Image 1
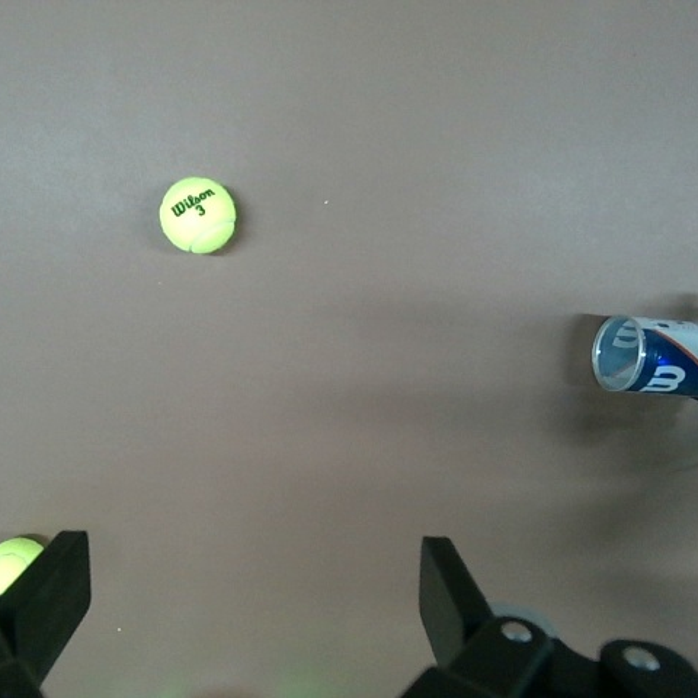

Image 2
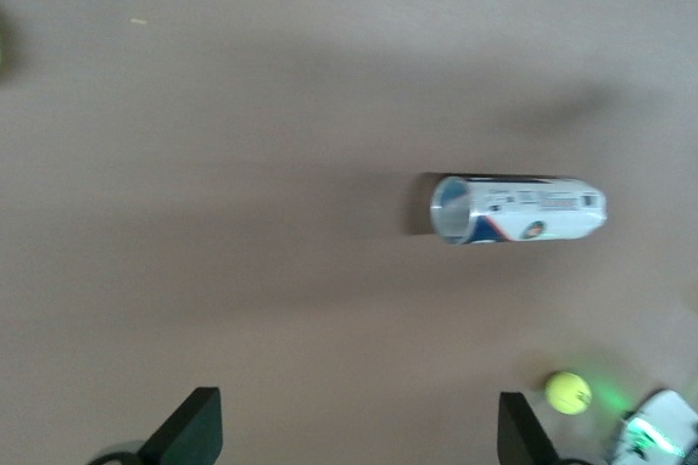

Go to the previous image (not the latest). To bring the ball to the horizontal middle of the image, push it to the right.
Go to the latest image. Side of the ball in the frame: right.
